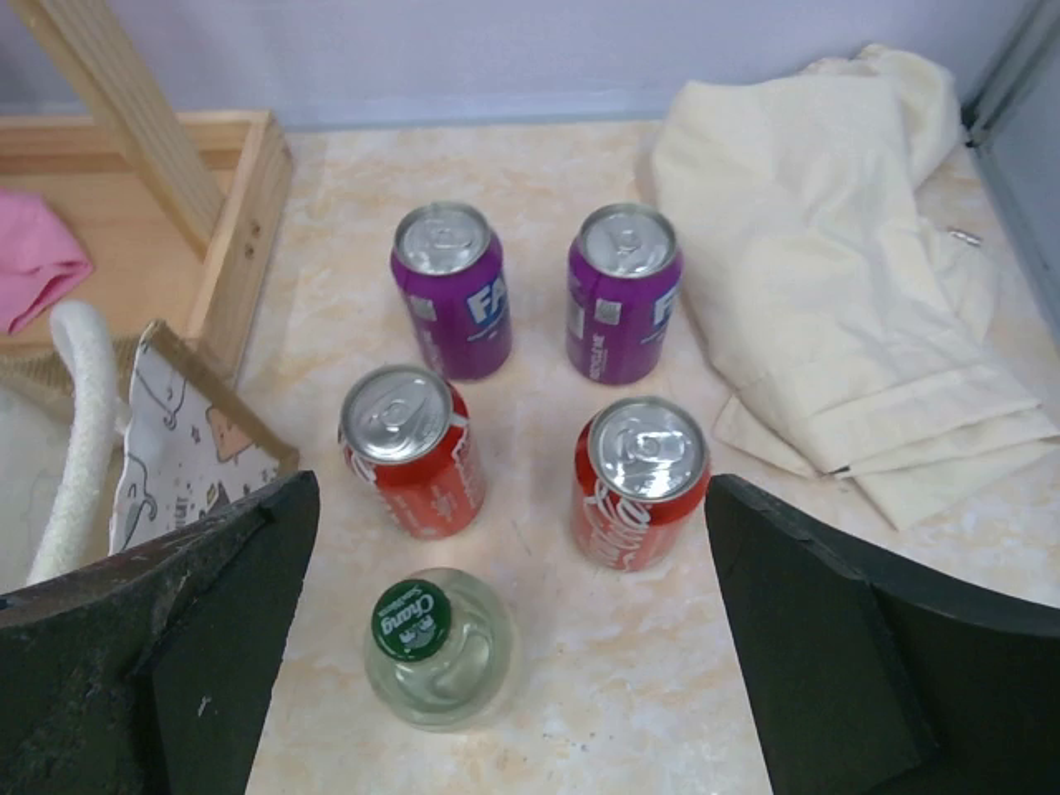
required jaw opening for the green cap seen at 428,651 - 26 mm
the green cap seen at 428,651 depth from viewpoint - 207 mm
